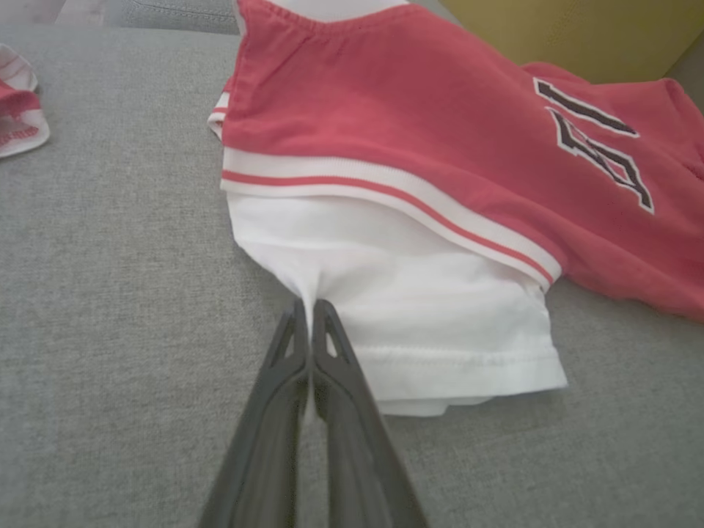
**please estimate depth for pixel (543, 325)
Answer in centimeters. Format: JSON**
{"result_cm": 14.9}

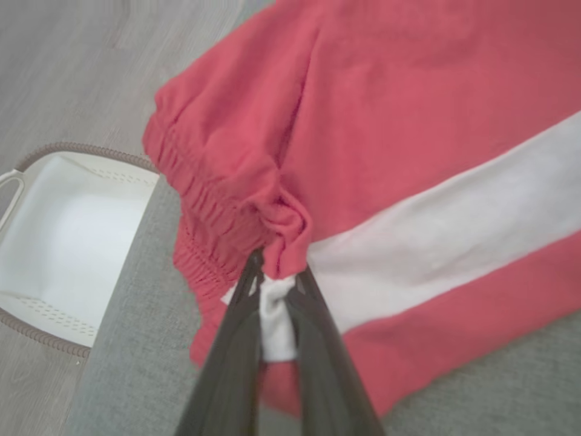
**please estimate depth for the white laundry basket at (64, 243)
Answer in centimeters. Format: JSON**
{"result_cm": 38.7}

